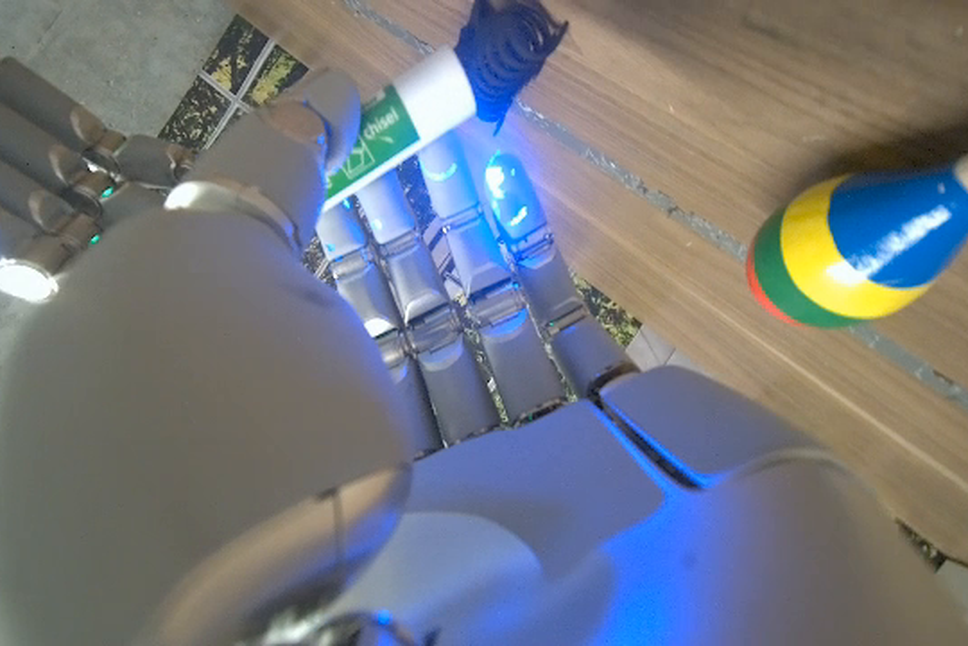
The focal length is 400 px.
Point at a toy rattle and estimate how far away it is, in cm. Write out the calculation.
Pixel: (859, 243)
Edge pixels: (890, 173), (925, 292)
Apparent size = √((925 - 890)² + (292 - 173)²) = 124 px
True size ≈ 4.2 cm
Depth = focal length · true size / apparent size = 400 · 4.2 / 124 = 13.5 cm
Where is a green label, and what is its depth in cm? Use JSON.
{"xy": [402, 121], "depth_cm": 12.4}
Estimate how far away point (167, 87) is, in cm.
75.1
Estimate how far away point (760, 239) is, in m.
0.18
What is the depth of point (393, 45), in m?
0.39
